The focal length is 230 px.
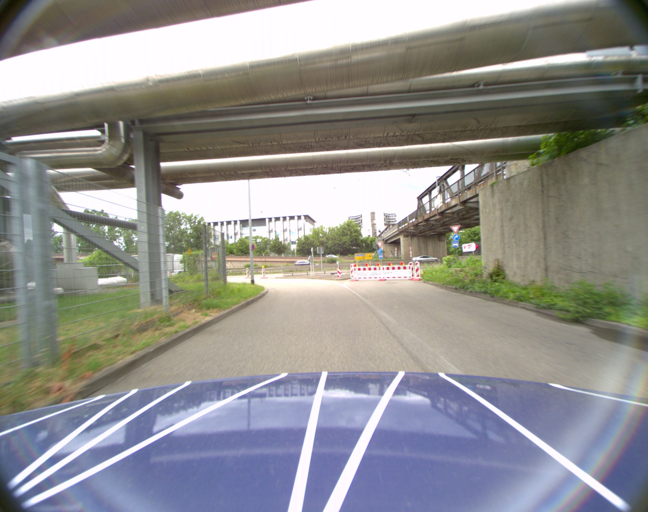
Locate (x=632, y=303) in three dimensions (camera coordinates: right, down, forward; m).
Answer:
(6.74, 0.98, 4.99)

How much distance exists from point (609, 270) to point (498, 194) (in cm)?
436

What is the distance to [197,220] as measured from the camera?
72.8 m

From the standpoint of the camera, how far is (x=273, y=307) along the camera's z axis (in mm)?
8044

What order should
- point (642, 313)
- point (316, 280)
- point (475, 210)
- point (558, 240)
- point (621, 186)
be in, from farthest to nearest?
point (475, 210)
point (316, 280)
point (558, 240)
point (621, 186)
point (642, 313)

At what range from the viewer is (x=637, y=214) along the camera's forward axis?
4.82 m

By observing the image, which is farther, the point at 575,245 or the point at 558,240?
the point at 558,240

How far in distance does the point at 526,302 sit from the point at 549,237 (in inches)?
85.6

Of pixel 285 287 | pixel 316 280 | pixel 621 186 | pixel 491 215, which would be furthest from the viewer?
pixel 316 280

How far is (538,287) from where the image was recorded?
7162 mm

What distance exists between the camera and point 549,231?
6796 mm

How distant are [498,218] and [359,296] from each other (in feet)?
20.6

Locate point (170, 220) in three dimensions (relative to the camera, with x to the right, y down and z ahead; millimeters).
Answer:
(-3857, -942, 5687)

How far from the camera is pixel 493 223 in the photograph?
9067mm

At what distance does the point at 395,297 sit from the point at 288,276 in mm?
18935

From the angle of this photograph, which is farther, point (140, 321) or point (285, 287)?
point (285, 287)

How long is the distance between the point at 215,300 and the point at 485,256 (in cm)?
1099

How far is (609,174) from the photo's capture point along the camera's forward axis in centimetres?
530

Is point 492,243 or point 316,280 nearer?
point 492,243

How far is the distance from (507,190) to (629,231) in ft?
12.5

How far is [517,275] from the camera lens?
7993 mm

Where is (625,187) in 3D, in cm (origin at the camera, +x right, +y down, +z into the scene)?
(659, -155, 499)

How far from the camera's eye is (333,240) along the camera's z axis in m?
68.2
